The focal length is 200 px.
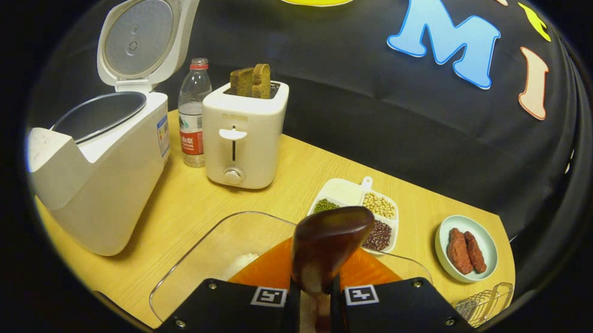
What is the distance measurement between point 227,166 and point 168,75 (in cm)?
19.8

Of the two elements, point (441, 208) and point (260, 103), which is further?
point (441, 208)

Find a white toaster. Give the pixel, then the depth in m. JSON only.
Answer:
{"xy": [243, 137], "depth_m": 0.234}

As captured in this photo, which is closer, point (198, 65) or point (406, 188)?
point (198, 65)

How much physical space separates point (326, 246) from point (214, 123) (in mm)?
222

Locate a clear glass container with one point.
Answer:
(216, 248)

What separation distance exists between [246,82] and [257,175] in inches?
6.35

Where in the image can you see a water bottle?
(192, 113)

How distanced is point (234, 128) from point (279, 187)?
0.500 ft

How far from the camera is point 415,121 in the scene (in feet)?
1.437

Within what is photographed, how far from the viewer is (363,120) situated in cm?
49.0

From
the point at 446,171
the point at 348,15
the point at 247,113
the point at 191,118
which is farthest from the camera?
the point at 446,171

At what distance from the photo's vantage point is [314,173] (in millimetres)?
393

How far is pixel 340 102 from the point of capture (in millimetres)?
484

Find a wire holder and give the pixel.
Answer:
(483,303)

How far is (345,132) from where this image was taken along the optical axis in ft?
1.717

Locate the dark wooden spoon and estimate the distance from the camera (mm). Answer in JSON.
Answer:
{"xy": [324, 245], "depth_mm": 68}

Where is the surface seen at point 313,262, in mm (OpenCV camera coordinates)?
(6, 47, 73)

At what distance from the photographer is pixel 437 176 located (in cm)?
47.9

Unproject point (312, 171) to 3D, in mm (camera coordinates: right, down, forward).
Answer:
(33, 12, 396)

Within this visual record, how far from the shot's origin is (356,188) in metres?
0.355

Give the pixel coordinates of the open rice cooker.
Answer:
(102,170)

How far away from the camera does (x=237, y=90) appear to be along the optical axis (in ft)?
0.842
